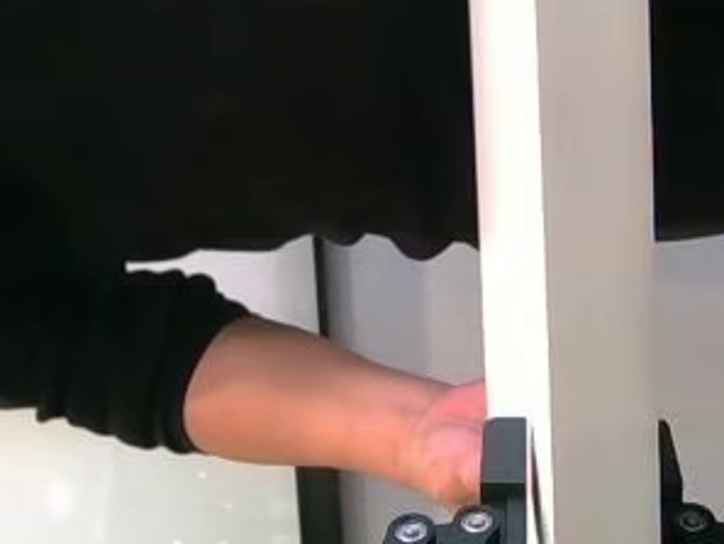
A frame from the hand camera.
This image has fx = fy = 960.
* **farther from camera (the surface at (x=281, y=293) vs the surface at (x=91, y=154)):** The surface at (x=281, y=293)
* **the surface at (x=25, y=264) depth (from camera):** 25.3in
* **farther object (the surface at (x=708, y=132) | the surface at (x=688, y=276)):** The surface at (x=688, y=276)
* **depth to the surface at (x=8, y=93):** 22.6in
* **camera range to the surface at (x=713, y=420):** 49.6in
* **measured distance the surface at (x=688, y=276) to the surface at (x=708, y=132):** 25.0in
